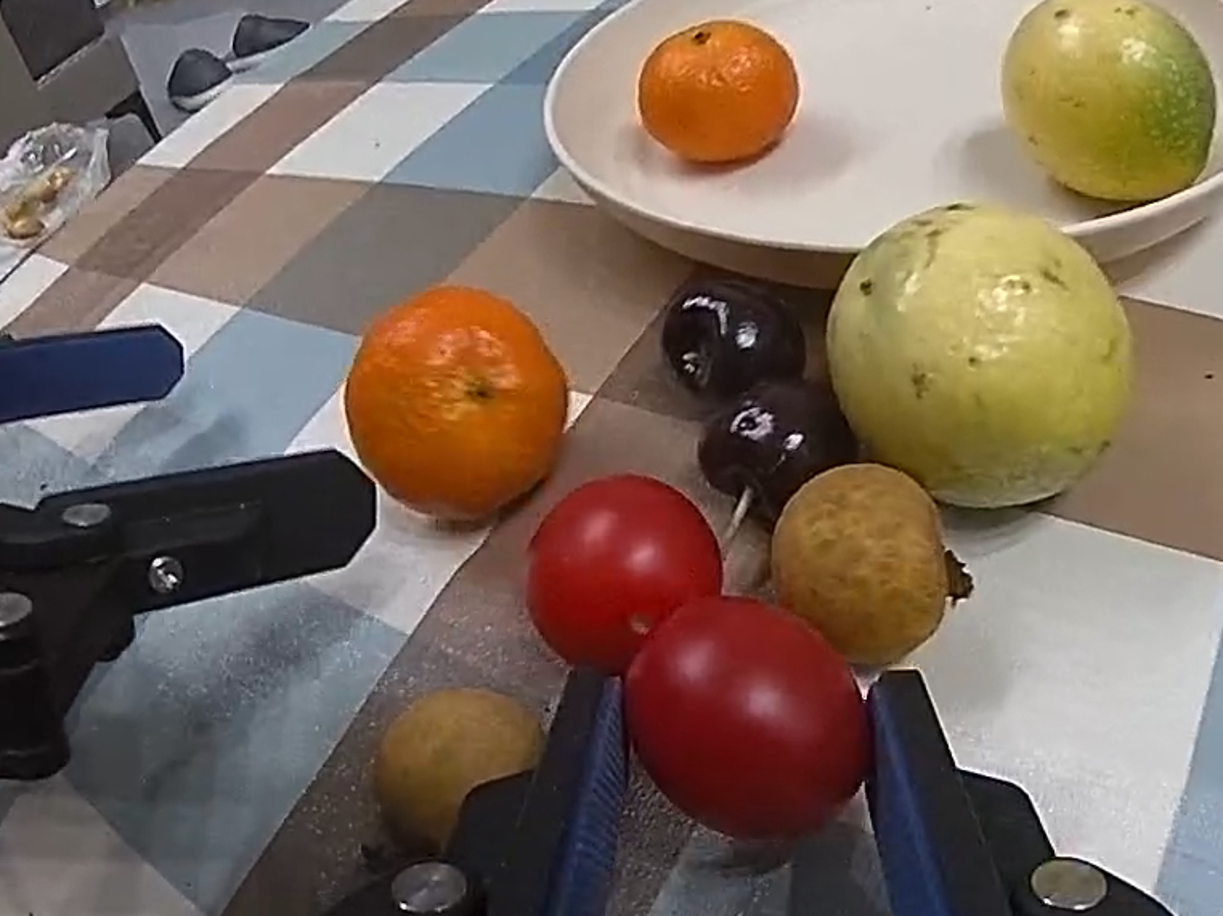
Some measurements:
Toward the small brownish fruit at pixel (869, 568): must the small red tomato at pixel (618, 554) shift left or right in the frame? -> right
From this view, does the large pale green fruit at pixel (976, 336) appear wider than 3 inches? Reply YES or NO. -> NO
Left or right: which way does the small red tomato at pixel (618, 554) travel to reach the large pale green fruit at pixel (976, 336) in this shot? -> right
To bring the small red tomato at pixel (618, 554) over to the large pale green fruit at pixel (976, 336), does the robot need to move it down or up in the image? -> up
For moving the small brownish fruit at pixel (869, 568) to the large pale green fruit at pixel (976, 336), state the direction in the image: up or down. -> up
